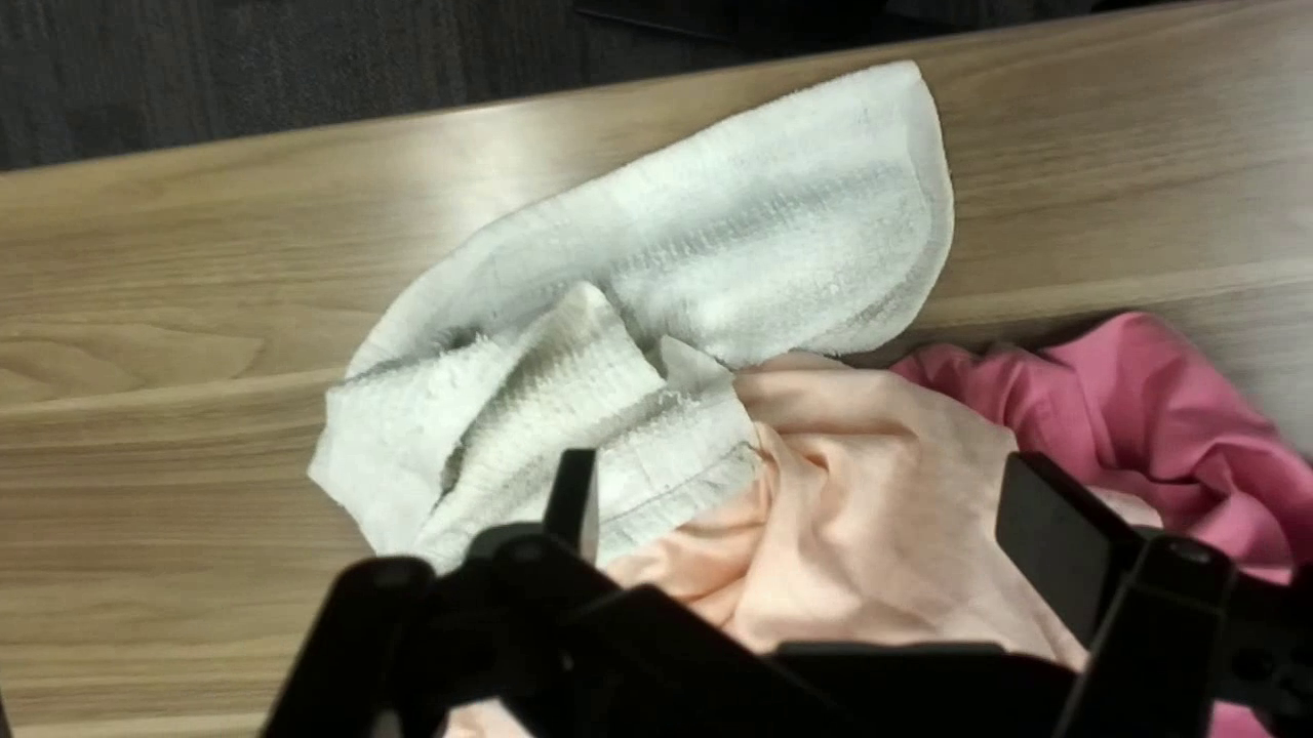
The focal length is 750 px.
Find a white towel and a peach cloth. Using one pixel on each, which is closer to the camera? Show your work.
White towel: pixel (750, 247), depth ≈ 30.1 cm
Peach cloth: pixel (849, 555), depth ≈ 27.1 cm
Comparison: 27.1 < 30.1
Closer to the camera: peach cloth
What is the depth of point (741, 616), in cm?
26.5
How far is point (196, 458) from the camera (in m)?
0.361
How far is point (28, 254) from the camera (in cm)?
34.9
